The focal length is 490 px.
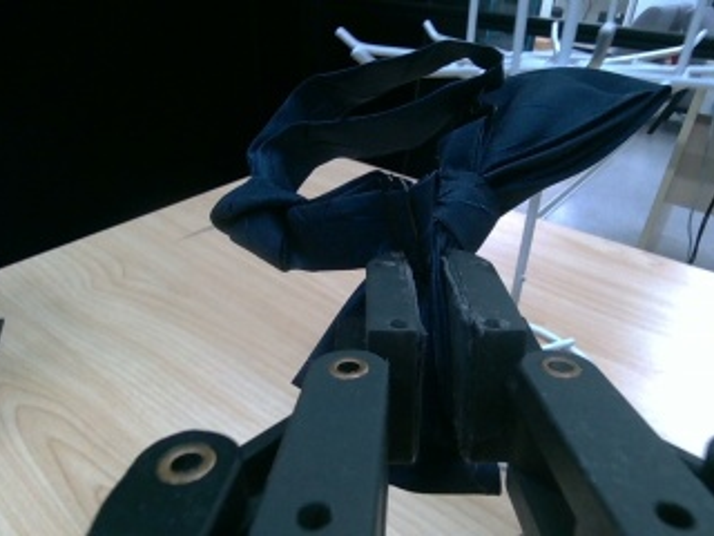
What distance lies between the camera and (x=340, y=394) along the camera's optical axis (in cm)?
6.5

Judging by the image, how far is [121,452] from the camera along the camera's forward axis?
0.914 feet

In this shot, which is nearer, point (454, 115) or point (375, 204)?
point (375, 204)

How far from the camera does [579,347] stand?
353 mm

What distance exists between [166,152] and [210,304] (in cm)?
99.1

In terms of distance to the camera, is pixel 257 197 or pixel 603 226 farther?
pixel 603 226

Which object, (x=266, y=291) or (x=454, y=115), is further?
(x=266, y=291)

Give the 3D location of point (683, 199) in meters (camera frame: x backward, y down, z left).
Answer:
(-1.309, -0.193, -0.925)

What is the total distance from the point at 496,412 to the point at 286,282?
35.4 cm

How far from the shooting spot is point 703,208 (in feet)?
4.219

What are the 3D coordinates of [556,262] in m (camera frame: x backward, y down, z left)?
(-0.454, -0.005, -0.192)

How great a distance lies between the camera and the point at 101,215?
3.888 feet

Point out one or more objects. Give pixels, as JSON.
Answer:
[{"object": "dark bow tie", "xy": [440, 177]}]

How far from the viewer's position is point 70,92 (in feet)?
3.435

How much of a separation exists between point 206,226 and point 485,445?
465 millimetres

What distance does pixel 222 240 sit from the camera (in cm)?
48.3

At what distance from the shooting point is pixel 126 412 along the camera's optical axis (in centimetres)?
30.3

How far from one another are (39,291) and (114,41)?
88.5 centimetres
